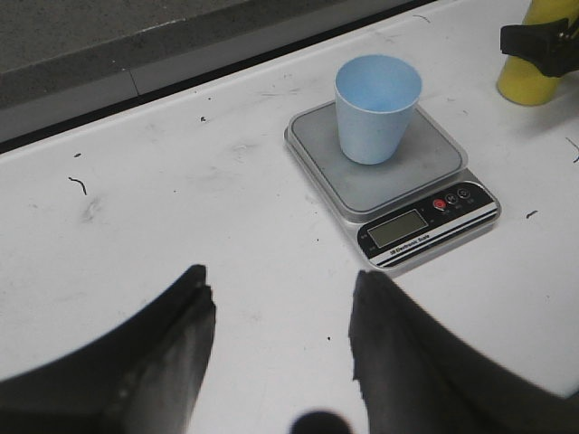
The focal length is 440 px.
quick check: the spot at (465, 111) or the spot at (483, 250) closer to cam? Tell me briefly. Looks like the spot at (483, 250).
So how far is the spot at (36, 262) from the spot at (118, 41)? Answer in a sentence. I'd say 9.5 inches.
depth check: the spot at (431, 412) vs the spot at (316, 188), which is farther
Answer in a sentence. The spot at (316, 188) is more distant.
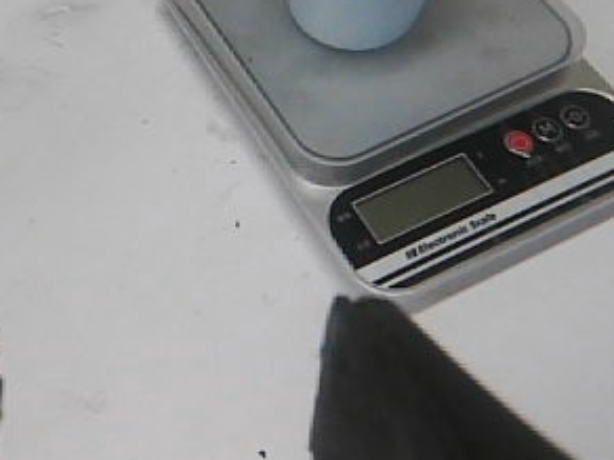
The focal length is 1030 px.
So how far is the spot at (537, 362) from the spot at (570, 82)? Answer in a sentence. I'd say 4.9 inches.
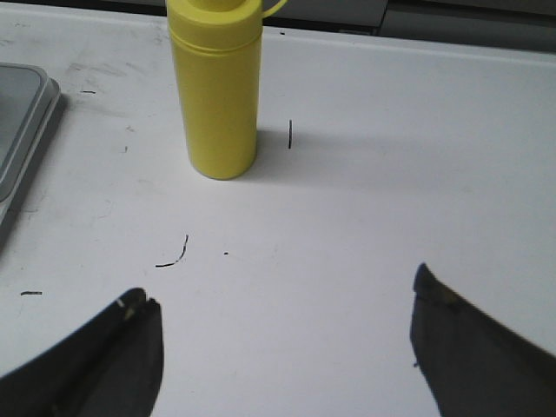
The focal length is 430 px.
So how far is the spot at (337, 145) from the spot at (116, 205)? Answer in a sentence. I'd say 8.5 inches.
